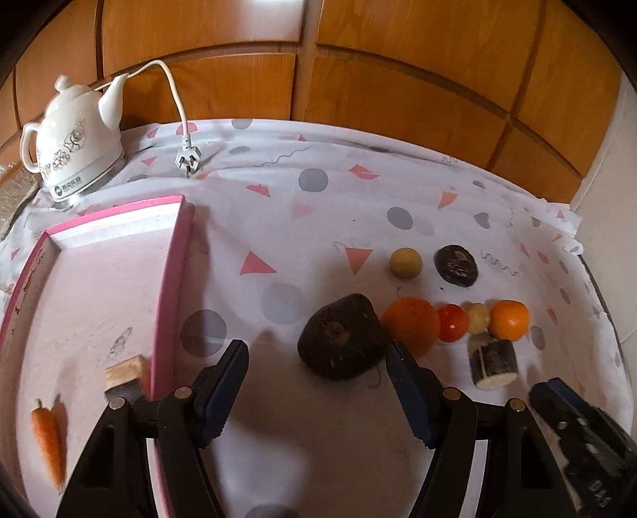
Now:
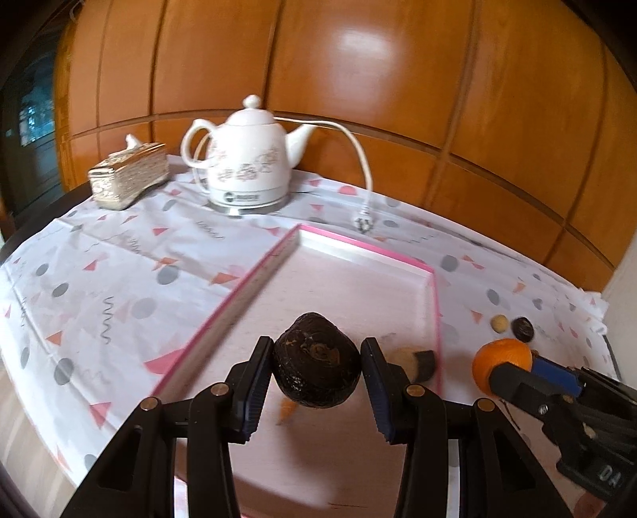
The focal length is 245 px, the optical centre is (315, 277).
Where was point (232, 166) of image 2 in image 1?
[49, 160]
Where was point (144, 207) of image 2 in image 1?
[14, 229]
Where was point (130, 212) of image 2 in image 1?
[6, 240]
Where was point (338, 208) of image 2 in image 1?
[171, 153]
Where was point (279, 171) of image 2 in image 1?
[93, 142]
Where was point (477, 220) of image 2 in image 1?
[377, 121]
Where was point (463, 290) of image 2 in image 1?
[339, 216]
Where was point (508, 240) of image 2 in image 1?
[429, 141]
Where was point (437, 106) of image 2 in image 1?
out of view
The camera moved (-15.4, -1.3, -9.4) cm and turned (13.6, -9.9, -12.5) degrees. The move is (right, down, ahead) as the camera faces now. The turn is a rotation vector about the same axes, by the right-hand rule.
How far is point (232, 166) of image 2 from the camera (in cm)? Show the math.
In image 1: (49, 160)
Lens distortion: too large to triangulate
Depth ≈ 32.3 cm
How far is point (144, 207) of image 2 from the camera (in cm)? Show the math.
In image 1: (14, 229)
Lens distortion: too large to triangulate
Depth ≈ 36.6 cm
